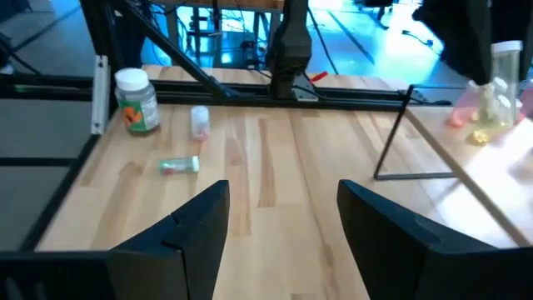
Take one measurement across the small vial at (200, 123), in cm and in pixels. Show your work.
True size ≈ 6.7 cm
Edges: (200, 106), (200, 140)
Size in pixels = 140 - 106 = 34 px
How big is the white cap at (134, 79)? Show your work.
True size ≈ 5.0 cm
Edges: (116, 79), (148, 79)
Size in pixels = 148 - 116 = 32 px
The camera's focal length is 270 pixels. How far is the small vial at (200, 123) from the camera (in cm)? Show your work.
Distance from the camera = focal length * true size / size in pixels = 270 * 6.7 / 34 = 53.2 cm
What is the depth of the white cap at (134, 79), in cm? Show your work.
Distance from the camera = focal length * true size / size in pixels = 270 * 5.0 / 32 = 42.2 cm
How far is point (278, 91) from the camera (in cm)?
61.7
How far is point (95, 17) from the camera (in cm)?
47.5
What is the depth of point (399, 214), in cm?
7.5
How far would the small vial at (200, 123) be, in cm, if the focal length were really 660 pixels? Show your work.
Distance from the camera = focal length * true size / size in pixels = 660 * 6.7 / 34 = 130.1 cm
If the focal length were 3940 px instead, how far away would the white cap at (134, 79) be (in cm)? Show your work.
Distance from the camera = focal length * true size / size in pixels = 3940 * 5.0 / 32 = 615.6 cm
